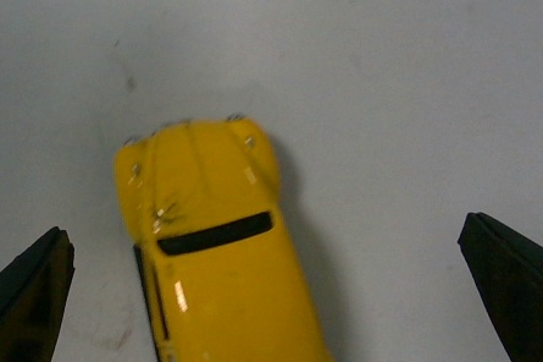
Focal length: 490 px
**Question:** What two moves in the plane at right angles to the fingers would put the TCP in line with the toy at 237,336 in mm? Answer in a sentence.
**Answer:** To face the toy at 237,336 head-on, the hand should translate 1 mm to the left and 32 mm down.

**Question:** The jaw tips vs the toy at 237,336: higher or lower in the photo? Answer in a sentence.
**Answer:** In the photo, the jaw tips appear higher than the toy at 237,336.

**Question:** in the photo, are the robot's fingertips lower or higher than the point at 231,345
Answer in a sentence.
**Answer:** The robot's fingertips are higher in the photo.

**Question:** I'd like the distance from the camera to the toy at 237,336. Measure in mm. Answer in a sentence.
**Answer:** From where the picture was taken, the toy at 237,336 is about 115 mm away.

